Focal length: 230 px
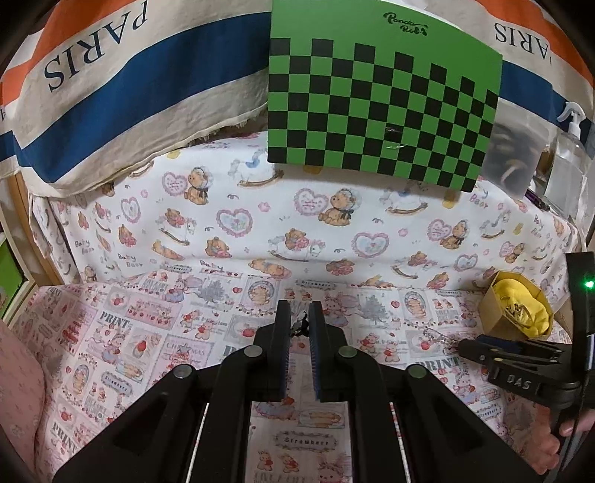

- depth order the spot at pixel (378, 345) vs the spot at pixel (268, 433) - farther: The spot at pixel (378, 345)
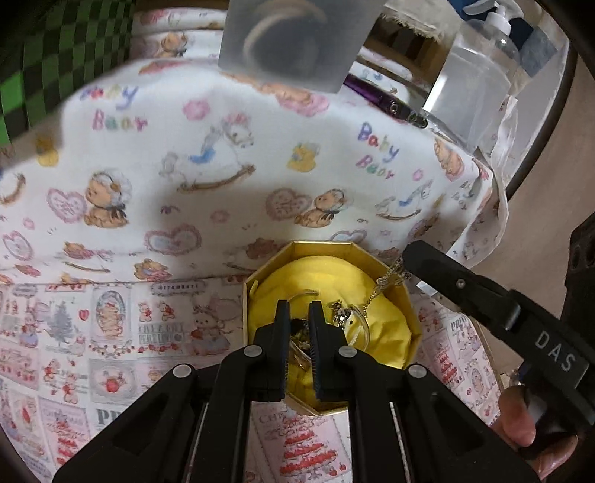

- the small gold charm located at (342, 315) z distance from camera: 16.2 cm
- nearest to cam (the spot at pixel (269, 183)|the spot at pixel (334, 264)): The spot at pixel (269, 183)
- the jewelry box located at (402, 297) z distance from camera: 15.5 cm
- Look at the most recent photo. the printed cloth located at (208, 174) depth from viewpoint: 9.9 cm
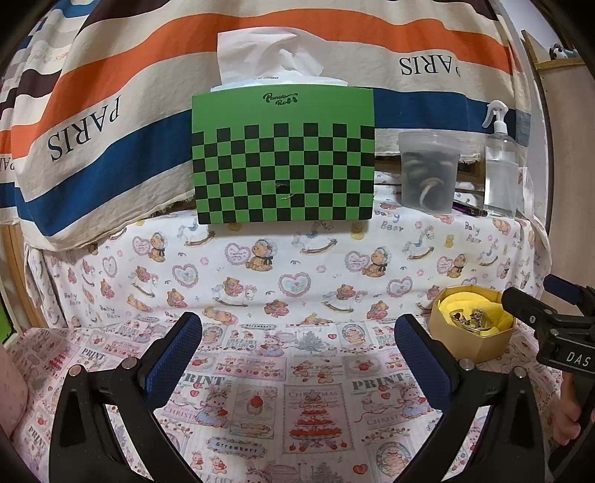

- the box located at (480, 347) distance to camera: 16.4 cm
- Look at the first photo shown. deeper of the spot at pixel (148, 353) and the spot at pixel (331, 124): The spot at pixel (148, 353)
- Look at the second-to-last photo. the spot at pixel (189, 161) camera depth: 8.9 cm
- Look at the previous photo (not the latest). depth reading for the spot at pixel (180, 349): 12.9 cm
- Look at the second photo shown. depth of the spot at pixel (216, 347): 14.0 cm
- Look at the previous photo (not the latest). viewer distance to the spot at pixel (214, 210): 11.9 cm
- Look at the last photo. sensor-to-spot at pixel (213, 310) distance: 27.5 cm
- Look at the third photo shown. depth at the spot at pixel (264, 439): 12.8 cm
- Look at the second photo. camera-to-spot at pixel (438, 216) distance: 20.1 cm
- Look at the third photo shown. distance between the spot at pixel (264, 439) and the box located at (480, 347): 22.5 cm
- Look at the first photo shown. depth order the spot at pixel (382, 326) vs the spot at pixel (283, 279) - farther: The spot at pixel (283, 279)
